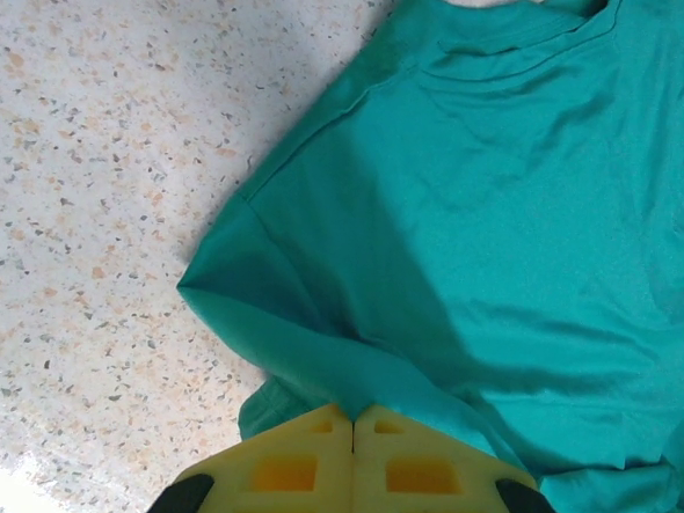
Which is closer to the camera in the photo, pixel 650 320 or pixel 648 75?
pixel 648 75

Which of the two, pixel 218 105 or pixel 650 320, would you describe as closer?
pixel 218 105

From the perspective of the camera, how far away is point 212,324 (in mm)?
180

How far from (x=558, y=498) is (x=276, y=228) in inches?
11.62

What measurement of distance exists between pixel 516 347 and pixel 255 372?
17.0 centimetres

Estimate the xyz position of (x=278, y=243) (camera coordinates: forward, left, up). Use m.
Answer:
(0.203, 0.028, 0.006)

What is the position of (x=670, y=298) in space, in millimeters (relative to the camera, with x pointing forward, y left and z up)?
(345, -256, -33)

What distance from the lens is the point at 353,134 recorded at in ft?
0.688

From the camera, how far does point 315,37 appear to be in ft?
0.648

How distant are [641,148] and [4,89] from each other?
35.1 centimetres

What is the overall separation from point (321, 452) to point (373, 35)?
193 millimetres

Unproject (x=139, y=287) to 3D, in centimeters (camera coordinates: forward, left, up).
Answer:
(18.2, 8.2, -1.3)

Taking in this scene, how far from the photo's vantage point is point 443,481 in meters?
0.069

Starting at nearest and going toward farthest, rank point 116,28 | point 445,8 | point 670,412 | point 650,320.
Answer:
point 116,28 < point 445,8 < point 650,320 < point 670,412

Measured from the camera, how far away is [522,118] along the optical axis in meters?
0.256

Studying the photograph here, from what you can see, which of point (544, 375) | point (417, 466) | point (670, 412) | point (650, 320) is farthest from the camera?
point (670, 412)

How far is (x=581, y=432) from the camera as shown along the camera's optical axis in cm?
33.6

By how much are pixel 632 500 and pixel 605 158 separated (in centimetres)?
28.9

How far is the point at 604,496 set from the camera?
1.157 ft

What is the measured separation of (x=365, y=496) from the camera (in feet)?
0.193

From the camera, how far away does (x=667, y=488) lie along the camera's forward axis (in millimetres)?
391

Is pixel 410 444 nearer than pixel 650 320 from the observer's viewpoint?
Yes

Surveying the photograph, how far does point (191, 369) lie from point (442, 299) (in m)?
0.137
